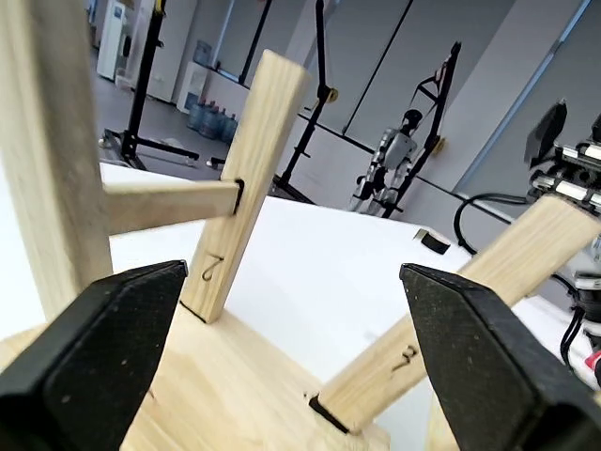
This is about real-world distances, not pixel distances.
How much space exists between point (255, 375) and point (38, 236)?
18.5cm

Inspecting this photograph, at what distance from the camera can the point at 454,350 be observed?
0.221 feet

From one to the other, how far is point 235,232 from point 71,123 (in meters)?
0.143

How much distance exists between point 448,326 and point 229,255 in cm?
18.9

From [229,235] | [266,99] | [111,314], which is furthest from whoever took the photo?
[229,235]

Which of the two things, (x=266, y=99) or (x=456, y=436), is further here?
(x=266, y=99)

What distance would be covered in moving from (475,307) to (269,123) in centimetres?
16.4

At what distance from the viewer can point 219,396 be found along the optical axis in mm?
208

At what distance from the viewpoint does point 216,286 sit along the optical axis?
0.247 metres

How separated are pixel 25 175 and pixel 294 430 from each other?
21.4 centimetres

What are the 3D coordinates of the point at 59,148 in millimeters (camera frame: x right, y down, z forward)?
(-72, -29, 85)

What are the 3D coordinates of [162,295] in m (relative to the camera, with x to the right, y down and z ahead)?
(-0.040, 0.014, 0.083)

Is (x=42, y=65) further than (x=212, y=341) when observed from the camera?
No

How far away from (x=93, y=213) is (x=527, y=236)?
0.220 meters

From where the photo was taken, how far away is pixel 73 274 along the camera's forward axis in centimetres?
10.6

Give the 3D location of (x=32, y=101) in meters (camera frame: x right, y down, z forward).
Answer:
(-0.074, -0.040, 0.077)

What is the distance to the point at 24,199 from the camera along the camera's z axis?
94mm

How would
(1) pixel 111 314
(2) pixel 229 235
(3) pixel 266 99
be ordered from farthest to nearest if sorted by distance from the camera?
(2) pixel 229 235
(3) pixel 266 99
(1) pixel 111 314

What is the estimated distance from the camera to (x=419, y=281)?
8.9 cm

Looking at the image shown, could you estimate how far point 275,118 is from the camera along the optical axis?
0.183 m

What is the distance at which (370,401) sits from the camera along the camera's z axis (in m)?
0.205

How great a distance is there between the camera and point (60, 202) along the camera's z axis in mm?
92

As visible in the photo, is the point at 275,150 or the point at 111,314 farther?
the point at 275,150
